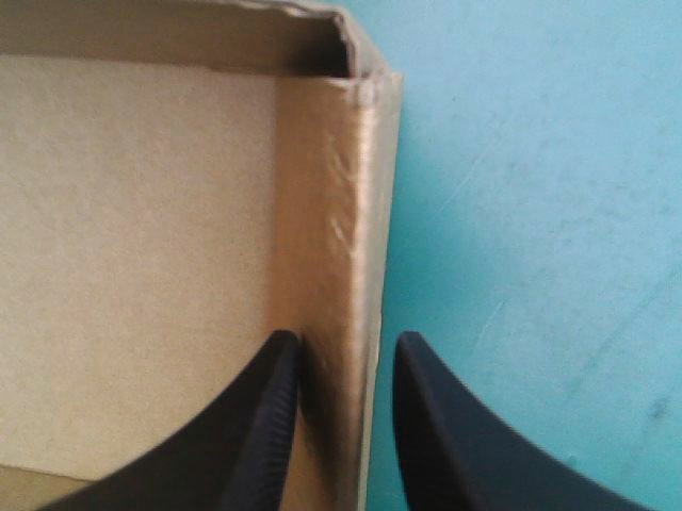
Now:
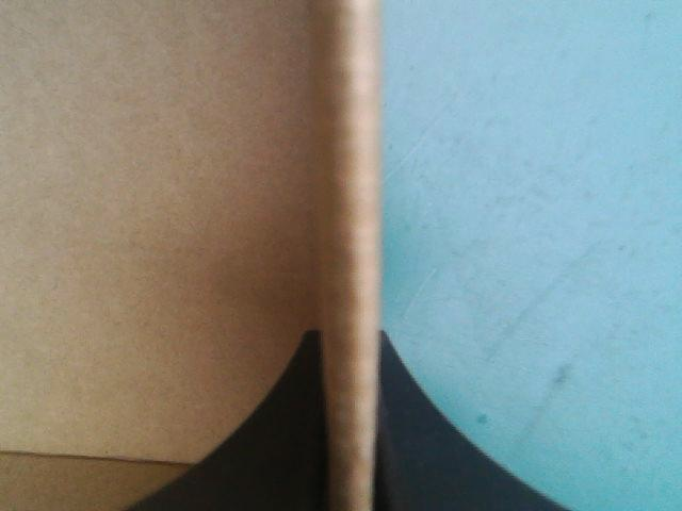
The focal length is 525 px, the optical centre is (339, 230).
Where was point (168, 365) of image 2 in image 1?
hidden
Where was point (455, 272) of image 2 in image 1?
[523, 304]
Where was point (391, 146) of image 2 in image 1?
[440, 180]
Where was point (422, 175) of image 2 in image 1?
[476, 206]
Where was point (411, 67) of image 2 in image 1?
[453, 98]
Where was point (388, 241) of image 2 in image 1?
[447, 277]
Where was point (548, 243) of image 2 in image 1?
[626, 266]
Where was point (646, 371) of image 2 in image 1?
out of view
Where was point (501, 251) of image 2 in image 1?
[573, 279]
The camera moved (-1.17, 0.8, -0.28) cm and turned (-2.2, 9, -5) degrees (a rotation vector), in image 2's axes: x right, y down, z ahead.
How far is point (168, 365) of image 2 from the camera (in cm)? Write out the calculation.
In image 1: hidden, so can't triangulate
Estimated depth ~ 18.6 cm
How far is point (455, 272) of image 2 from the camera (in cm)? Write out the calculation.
In image 1: (523, 304)
Lens distortion: small
Corrected for the turn = (523, 304) rotated by (2.2, -9, 5) degrees = (428, 293)
Parallax in x = 428 - 455 = -27 px
Pixels from centre = 428 - 339 = 89 px
Depth = (focal length * move right - pixels from centre * move ahead) / parallax = (525 * (-1.17) - 89 * (-0.28)) / (-27) = (-614.25 - (-24.92)) / (-27) = -589.33 / (-27) = 21.8 cm
